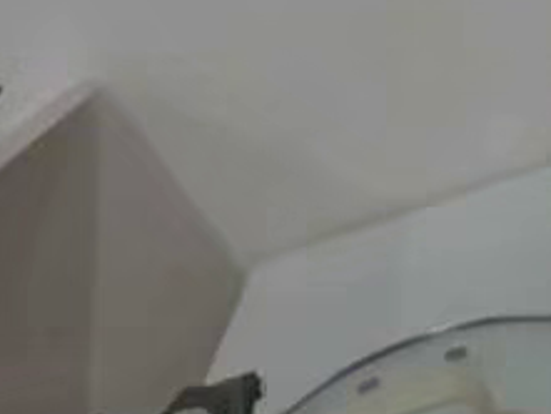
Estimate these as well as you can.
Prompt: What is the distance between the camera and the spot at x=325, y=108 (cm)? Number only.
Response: 66

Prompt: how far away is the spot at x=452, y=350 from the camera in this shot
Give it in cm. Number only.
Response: 46

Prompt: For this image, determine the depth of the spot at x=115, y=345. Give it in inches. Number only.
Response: 32

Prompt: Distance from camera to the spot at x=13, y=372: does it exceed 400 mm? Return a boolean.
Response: true

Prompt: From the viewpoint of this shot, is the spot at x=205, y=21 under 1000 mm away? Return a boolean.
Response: true

